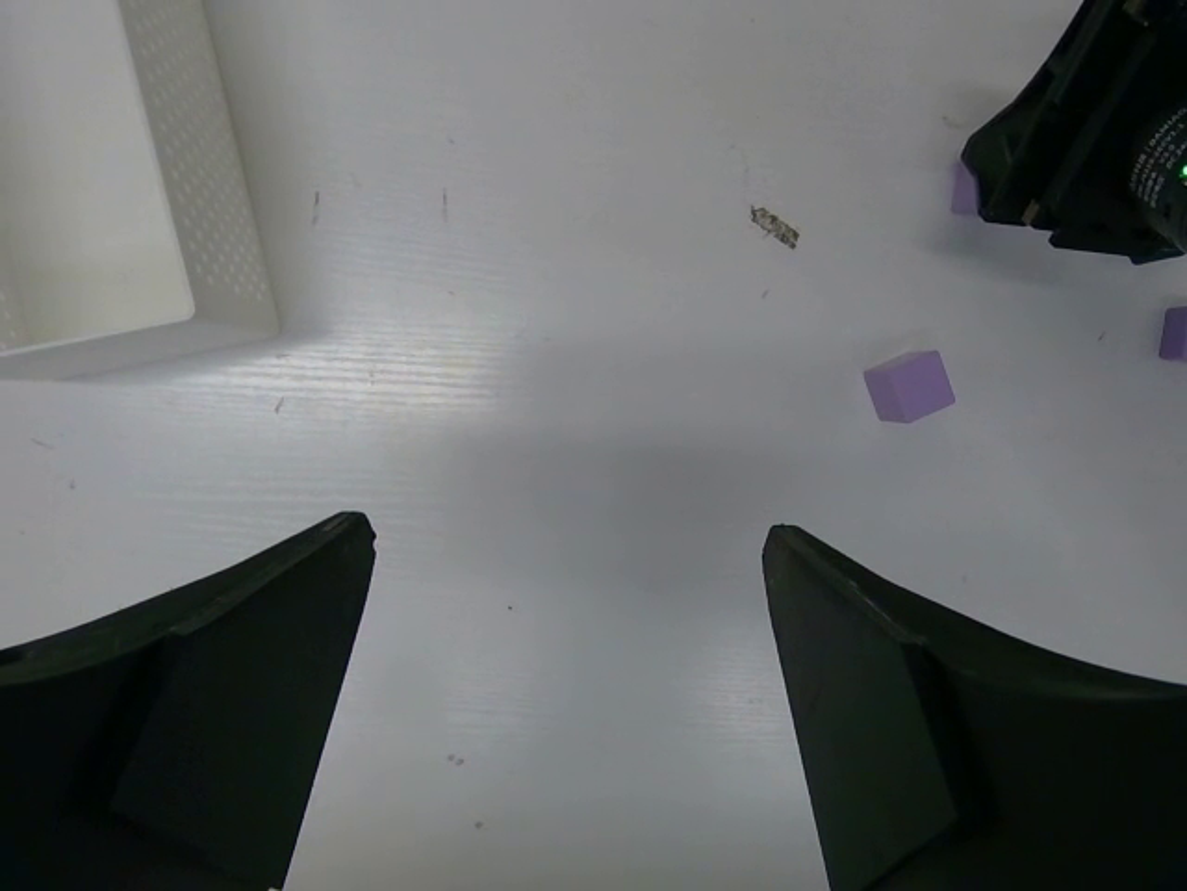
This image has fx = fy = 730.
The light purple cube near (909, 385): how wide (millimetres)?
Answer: Approximately 38 mm.
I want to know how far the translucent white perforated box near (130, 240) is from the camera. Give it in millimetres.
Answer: Somewhere near 357 mm.
